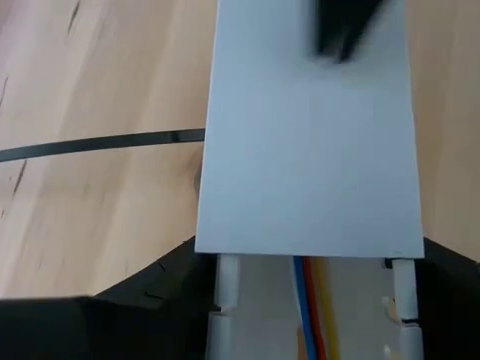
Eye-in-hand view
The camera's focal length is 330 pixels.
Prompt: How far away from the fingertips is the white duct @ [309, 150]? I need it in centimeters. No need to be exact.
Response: I'd put it at 4 centimeters.

